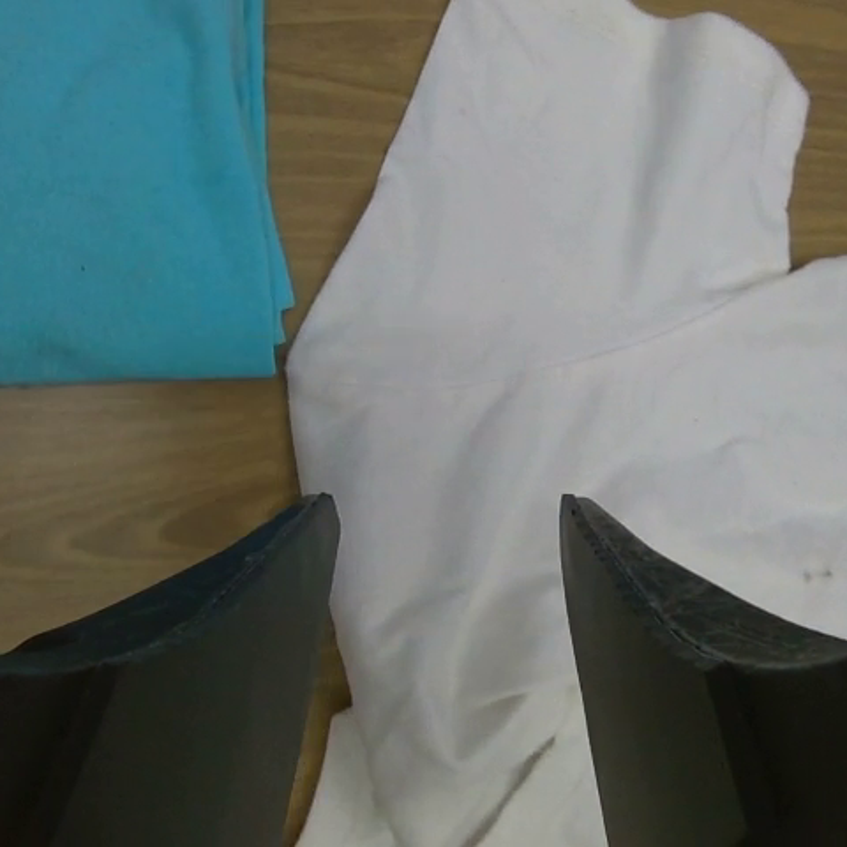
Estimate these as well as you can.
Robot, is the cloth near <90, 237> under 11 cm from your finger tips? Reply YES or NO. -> NO.
